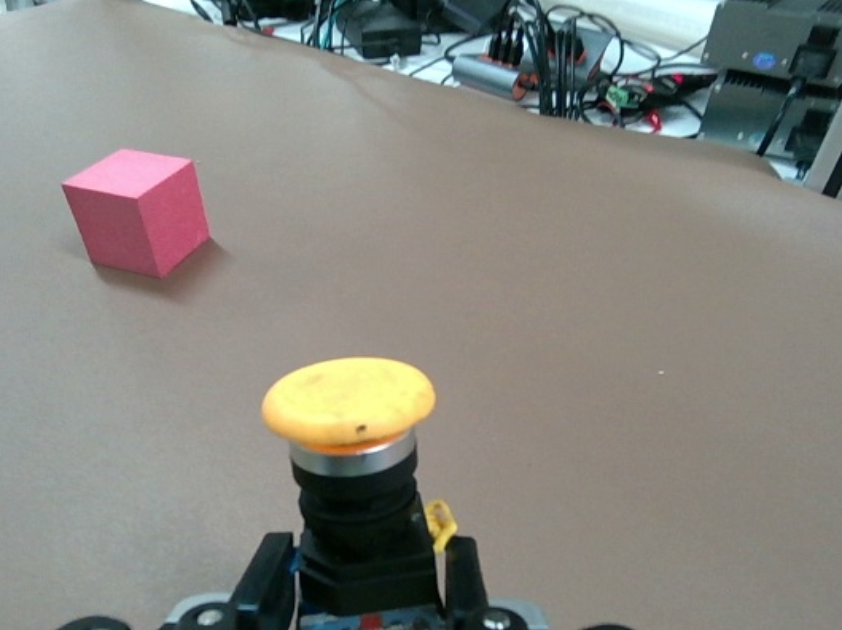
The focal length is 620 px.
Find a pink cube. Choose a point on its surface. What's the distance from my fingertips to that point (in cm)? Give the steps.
Where the fingertips would meet: pixel (369, 594), depth ≈ 16.4 cm
Pink cube: pixel (136, 202), depth ≈ 37.2 cm
Forward = object depth − fingertip depth = 37.2 − 16.4 = 20.8 cm
Right of the fingertips ≈ -15.4 cm
Down from the fingertips ≈ -15.9 cm
Distance = √(forward² + right² + down²) = √(20.8² + (-15.4)² + (-15.9)²) = 30.4 cm
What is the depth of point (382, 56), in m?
0.832
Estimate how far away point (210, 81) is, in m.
0.716
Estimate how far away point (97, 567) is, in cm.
25.5
